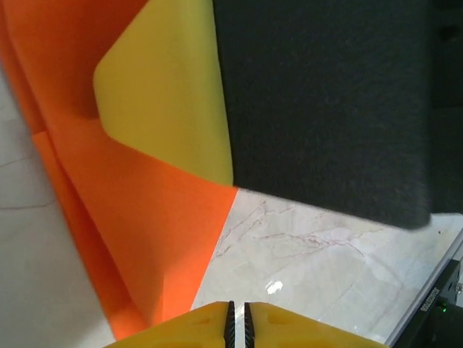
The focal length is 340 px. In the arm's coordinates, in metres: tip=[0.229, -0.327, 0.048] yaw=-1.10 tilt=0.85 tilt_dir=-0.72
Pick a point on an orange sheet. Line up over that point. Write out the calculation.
Orange sheet: at (145, 221)
Spot straight below the gripper: (176, 287)
Error right in the picture ≈ -0.011 m
Error up in the picture ≈ 0.025 m
Picture right, in the arm's axes = (cos(yaw), sin(yaw)) = (cos(-1.10), sin(-1.10)) = (0.454, -0.891)
Picture up, in the arm's axes = (-sin(yaw), cos(yaw)) = (0.891, 0.454)
Move = error right × picture right + error up × picture up = -0.011 × (0.454, -0.891) + 0.025 × (0.891, 0.454) = (0.017, 0.021) m
New position = tip + move = (0.229, -0.327) + (0.017, 0.021) = (0.246, -0.306) m
Length of the move = √(0.017² + 0.021²) = 0.027 m
Lined up before moving (within 0.02 m)? 0.027 ≥ 0.02, so no
